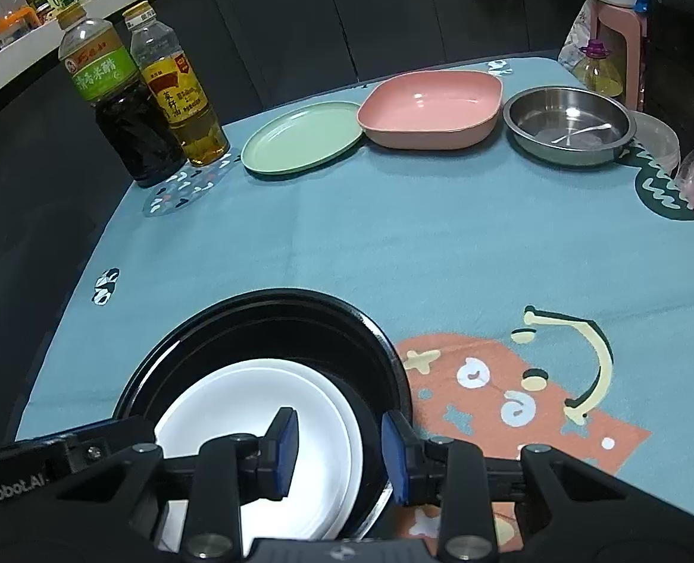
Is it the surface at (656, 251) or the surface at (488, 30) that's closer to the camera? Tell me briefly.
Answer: The surface at (656, 251) is closest.
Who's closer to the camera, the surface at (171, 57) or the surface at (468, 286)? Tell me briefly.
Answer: The closer one is the surface at (468, 286).
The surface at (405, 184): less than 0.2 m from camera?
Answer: no
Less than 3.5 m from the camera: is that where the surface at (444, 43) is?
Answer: yes
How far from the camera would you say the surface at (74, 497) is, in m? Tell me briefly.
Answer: Maybe 0.062 m.
